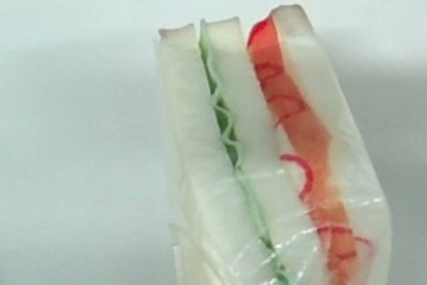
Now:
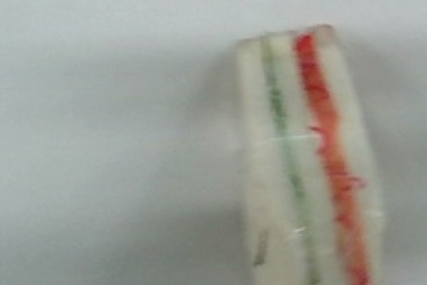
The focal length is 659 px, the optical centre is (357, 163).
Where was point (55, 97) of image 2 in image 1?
[123, 98]
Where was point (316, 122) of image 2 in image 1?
moved
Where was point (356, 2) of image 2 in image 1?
out of view
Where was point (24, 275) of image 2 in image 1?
out of view
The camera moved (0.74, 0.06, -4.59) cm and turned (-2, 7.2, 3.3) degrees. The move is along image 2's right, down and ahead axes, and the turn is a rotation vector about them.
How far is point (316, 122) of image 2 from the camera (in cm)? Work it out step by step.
Same point in image 1: it moved, so can't triangulate
Depth ≈ 30.4 cm
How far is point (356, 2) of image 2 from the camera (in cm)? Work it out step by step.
Same point in image 1: out of view, so can't triangulate
Depth ≈ 33.0 cm
